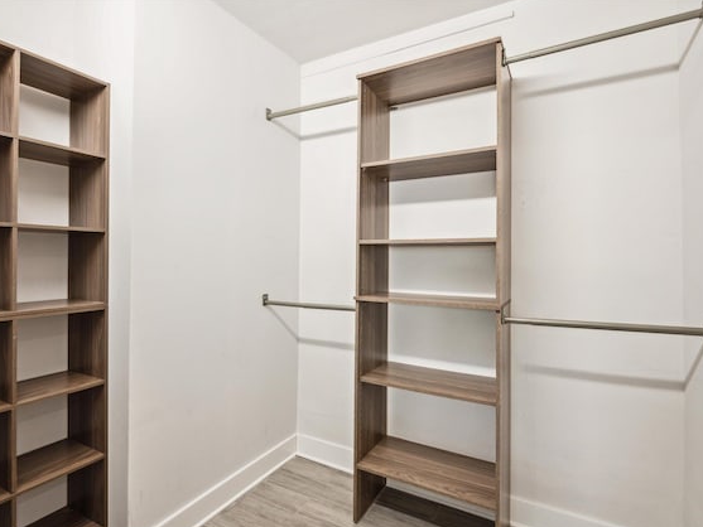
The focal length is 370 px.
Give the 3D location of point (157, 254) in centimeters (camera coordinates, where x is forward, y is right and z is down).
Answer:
(169, -89, -4)

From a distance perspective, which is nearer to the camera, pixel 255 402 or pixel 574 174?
pixel 574 174

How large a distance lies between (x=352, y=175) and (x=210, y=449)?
176 centimetres

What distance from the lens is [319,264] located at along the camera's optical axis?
99.3 inches

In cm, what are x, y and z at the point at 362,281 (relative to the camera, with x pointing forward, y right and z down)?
(194, 6, 9)

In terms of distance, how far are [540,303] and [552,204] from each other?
487mm

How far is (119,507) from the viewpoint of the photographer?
5.20 feet

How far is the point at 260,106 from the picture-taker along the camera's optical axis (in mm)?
2286

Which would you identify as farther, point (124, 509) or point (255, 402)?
point (255, 402)

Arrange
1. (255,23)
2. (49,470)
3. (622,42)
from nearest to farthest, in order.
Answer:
1. (49,470)
2. (622,42)
3. (255,23)

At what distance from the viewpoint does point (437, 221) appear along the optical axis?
6.88ft

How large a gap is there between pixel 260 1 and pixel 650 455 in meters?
2.86

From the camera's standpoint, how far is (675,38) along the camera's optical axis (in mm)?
1629

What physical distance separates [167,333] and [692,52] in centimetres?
251

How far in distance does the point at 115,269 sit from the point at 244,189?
813 millimetres

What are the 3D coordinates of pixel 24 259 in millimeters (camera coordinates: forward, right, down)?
(1488, -1318, -18)

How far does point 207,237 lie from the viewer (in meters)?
1.94

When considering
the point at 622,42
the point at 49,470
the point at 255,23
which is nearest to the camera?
the point at 49,470

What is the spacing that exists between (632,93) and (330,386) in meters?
2.24

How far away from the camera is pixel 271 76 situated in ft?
7.77

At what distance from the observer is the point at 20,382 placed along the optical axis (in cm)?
146

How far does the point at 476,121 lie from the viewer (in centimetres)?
202

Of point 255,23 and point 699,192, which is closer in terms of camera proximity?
point 699,192
